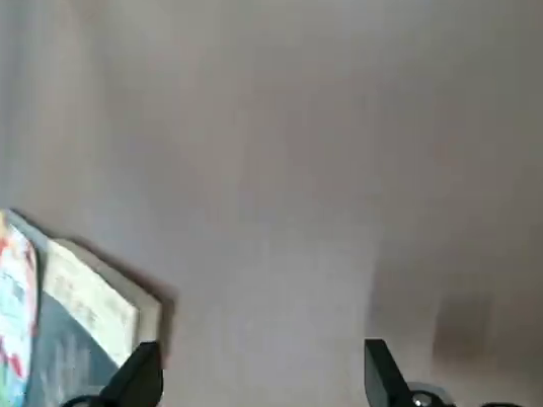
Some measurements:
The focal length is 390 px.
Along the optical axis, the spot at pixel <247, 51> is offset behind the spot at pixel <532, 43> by 0.095 metres.
